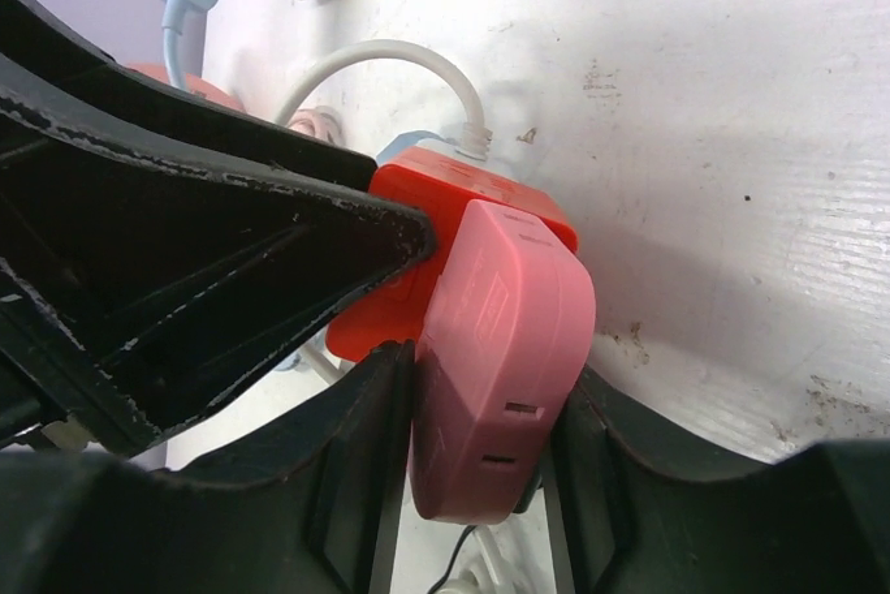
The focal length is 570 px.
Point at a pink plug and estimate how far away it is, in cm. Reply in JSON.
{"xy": [509, 327], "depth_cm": 10.0}
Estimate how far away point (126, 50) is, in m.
0.516
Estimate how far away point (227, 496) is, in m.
0.043
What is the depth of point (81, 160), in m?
0.100
